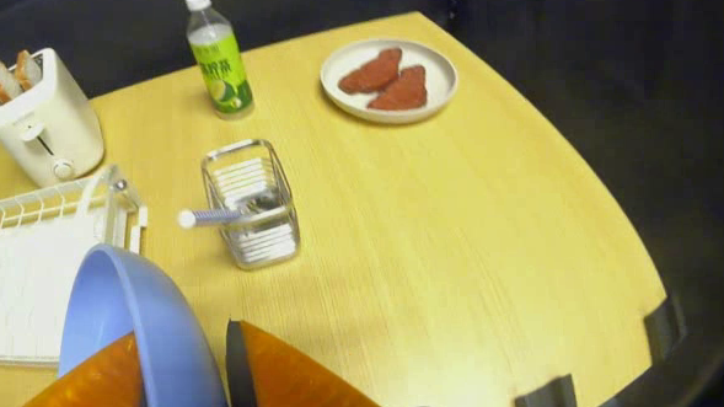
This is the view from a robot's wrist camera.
### For this photo, is the point at (418, 73) or the point at (37, 310) closer to the camera?
The point at (37, 310)

### At which pixel can you see the table, and how far away, in millimeters?
(450, 260), 415 millimetres

